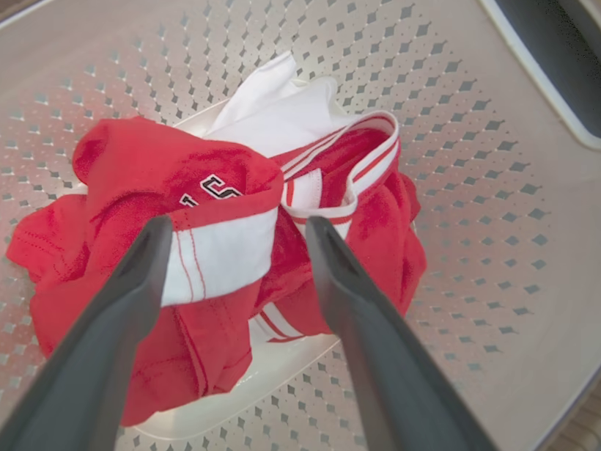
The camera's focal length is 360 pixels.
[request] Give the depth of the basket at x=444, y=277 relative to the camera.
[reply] Approximately 235 millimeters.
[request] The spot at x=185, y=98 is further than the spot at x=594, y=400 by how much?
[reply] Approximately 81 millimeters.
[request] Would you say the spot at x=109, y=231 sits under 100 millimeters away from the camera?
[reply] No.
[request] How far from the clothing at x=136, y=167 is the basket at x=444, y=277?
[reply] Approximately 189 millimeters.
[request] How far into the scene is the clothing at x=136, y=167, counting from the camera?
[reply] Approximately 150 millimeters.
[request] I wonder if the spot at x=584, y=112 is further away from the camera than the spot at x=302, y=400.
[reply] No.
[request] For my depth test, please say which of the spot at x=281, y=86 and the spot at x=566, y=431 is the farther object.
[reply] The spot at x=281, y=86.
